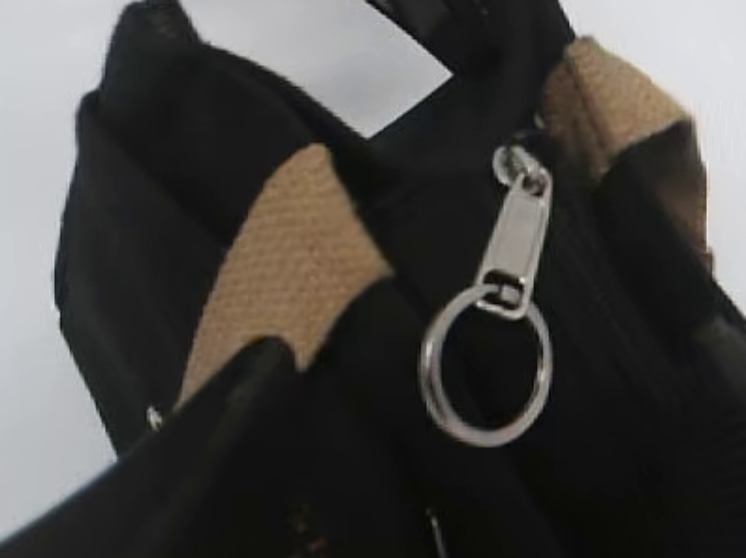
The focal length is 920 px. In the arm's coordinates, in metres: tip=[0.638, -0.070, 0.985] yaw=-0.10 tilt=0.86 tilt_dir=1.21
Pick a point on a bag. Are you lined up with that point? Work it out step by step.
Bag: pixel (350, 515)
Going straight down, the gripper lands at: (464, 433)
Gap right in the image: about -0.014 m
Gap up in the image: about -0.010 m
Image right, in the arm's axes = (cos(yaw), sin(yaw)) = (cos(-0.10), sin(-0.10)) = (0.995, -0.100)
Image up, in the arm's axes = (-sin(yaw), cos(yaw)) = (0.100, 0.995)
Move = gap right * image right + gap up * image up = -0.014 * (0.995, -0.100) + (-0.010) * (0.100, 0.995) = (-0.015, -0.009) m
Target = tip + move = (0.638, -0.070) + (-0.015, -0.009) = (0.623, -0.079) m
Length of the move = sqrt((-0.015)^2 + (-0.009)^2) = 0.017 m
Lined up (within 0.02 m)? 0.017 < 0.02, so yes
